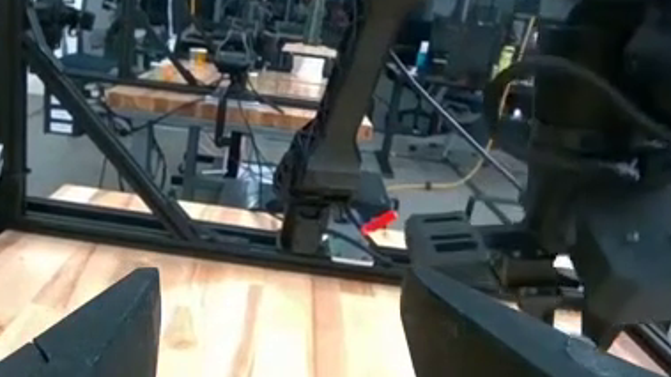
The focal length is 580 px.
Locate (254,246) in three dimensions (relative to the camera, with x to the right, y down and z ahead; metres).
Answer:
(-0.103, 0.073, 0.701)

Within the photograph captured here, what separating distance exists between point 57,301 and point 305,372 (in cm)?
25.3

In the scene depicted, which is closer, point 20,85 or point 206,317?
point 206,317

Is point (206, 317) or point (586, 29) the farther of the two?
point (206, 317)

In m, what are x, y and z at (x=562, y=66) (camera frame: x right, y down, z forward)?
(0.104, -0.057, 0.286)

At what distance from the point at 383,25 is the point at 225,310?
31.4cm

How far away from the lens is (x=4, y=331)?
46.2cm

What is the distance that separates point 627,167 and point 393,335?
34.7 cm

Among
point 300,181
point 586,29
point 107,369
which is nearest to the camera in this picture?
point 107,369

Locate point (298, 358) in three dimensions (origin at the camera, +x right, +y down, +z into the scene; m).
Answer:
(-0.035, 0.156, 0.518)

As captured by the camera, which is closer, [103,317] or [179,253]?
[103,317]

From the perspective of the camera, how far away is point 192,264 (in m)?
0.657

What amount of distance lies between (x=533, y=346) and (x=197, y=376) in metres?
0.433

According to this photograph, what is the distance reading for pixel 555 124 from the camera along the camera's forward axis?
302 millimetres

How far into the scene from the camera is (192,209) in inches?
32.09

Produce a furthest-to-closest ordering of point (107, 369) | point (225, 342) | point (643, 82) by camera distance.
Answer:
point (225, 342), point (643, 82), point (107, 369)

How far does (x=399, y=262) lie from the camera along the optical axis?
743 millimetres

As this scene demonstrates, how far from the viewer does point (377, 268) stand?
70.4 cm

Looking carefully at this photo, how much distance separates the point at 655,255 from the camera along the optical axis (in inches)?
10.68

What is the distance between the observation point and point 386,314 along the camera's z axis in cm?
63.0

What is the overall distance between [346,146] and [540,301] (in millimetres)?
318

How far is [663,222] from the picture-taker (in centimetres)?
28.1
